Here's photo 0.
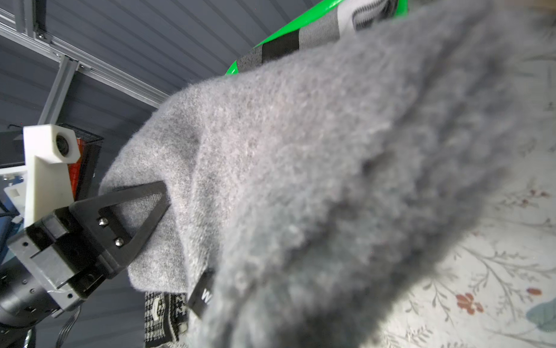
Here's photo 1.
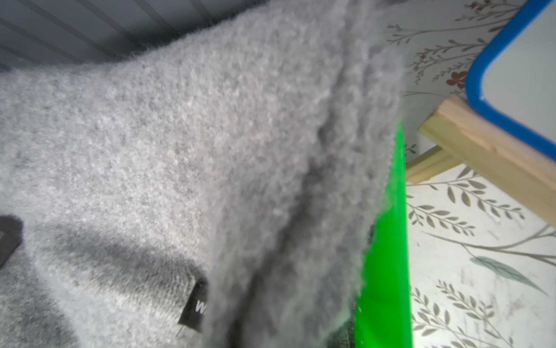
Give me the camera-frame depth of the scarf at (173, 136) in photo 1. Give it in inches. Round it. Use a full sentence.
The z-distance from the camera to the scarf at (173, 136) in photo 1 is 4 in.
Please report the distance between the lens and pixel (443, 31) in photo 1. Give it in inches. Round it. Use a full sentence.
Relative to the camera, pixel (443, 31) in photo 1 sits at a depth of 8 in.
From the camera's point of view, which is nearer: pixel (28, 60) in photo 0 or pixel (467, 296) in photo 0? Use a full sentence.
Between pixel (28, 60) in photo 0 and pixel (467, 296) in photo 0, the one closer to the camera is pixel (467, 296) in photo 0.
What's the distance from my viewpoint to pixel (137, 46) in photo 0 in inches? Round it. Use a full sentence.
From the look of it, pixel (137, 46) in photo 0 is 21 in from the camera.
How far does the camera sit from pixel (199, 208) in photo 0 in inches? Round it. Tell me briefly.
The depth of pixel (199, 208) in photo 0 is 5 in.
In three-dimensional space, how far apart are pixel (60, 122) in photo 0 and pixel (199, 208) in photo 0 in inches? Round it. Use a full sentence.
The actual distance between pixel (60, 122) in photo 0 and pixel (199, 208) in photo 0 is close to 27 in.
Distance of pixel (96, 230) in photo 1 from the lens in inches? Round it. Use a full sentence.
Along the camera's viewing axis, pixel (96, 230) in photo 1 is 4 in out.
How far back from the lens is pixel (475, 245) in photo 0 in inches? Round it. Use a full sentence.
The estimated depth of pixel (475, 245) in photo 0 from the camera is 9 in.
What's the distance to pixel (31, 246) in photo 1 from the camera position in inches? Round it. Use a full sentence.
Along the camera's viewing axis, pixel (31, 246) in photo 1 is 4 in out.
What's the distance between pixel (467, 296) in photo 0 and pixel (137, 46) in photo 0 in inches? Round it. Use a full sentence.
Pixel (467, 296) in photo 0 and pixel (137, 46) in photo 0 are 31 in apart.
